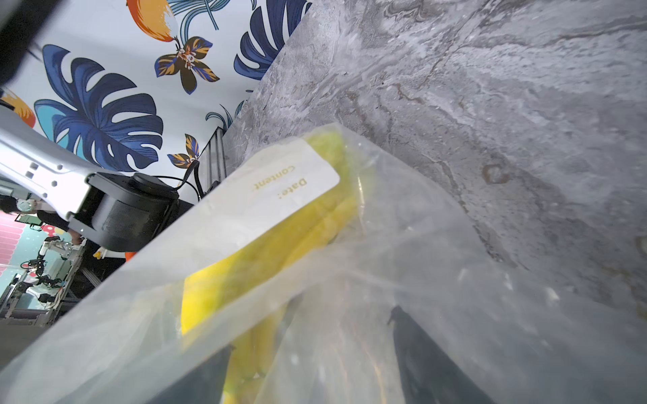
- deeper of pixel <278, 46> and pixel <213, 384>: pixel <278, 46>
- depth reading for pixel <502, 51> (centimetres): 15
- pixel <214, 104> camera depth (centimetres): 52
